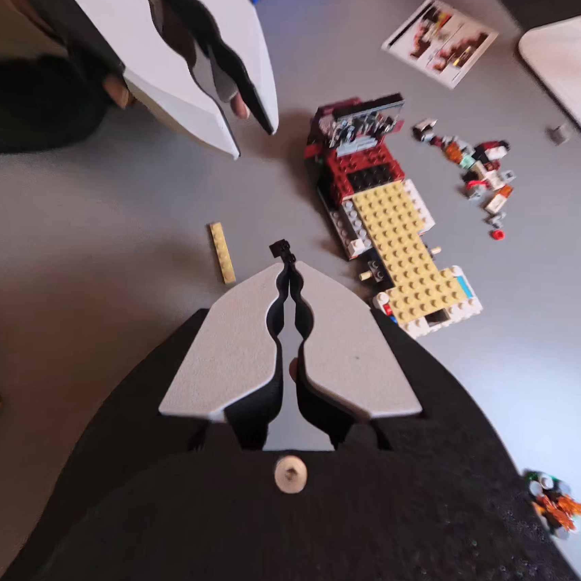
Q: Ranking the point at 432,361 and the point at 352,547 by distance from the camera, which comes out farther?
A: point at 432,361
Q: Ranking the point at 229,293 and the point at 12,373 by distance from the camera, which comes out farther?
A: point at 12,373
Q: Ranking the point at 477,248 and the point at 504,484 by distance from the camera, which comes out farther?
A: point at 477,248
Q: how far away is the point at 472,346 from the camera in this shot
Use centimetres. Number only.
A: 19.5
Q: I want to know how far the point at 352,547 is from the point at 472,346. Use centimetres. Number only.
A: 19.4
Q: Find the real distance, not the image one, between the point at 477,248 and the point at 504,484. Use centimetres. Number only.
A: 20.6
